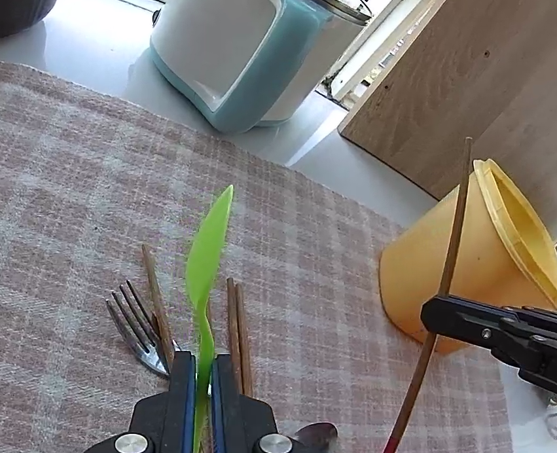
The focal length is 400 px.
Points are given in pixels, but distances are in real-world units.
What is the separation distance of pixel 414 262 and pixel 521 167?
0.37 meters

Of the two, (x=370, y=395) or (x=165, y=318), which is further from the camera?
(x=370, y=395)

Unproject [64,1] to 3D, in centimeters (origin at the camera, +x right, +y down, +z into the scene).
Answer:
(-21.3, -25.0, 33.9)

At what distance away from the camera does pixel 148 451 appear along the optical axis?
0.216 ft

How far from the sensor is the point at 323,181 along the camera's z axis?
40.1 centimetres

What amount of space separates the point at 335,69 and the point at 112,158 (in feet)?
1.25

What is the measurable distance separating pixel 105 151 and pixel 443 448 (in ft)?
1.22

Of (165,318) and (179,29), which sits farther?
(179,29)

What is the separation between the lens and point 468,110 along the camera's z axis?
0.47 metres

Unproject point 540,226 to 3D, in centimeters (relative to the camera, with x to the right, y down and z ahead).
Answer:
(27.1, -0.7, 34.9)

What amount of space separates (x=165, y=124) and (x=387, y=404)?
0.28 m

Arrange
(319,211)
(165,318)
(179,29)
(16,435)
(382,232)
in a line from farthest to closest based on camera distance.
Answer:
1. (382,232)
2. (319,211)
3. (179,29)
4. (165,318)
5. (16,435)

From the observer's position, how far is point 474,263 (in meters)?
0.28

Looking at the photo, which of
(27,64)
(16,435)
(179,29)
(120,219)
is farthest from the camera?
(179,29)

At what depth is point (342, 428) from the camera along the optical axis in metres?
0.25

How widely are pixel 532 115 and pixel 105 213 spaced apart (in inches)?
22.02

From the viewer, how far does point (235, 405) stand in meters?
0.09

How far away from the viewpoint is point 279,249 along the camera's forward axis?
12.00 inches

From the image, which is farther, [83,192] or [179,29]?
[179,29]

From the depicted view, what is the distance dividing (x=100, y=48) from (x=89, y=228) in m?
0.21

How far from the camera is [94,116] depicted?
269 millimetres

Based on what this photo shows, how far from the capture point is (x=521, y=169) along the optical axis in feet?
1.80

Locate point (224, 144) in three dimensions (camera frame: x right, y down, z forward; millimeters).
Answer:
(-44, -70, 337)
